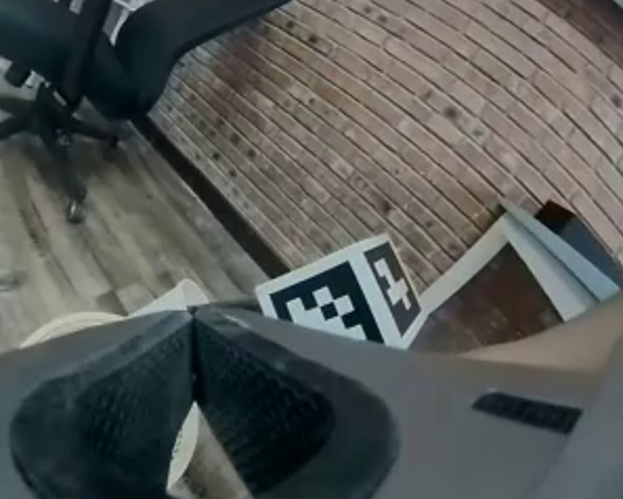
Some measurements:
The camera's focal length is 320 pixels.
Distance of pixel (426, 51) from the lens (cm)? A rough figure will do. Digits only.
88
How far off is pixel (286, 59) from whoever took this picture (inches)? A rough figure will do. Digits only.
39
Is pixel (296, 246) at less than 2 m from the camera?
yep
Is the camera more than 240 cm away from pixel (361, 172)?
nope
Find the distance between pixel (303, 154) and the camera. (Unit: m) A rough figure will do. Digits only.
1.09
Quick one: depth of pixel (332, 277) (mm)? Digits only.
195
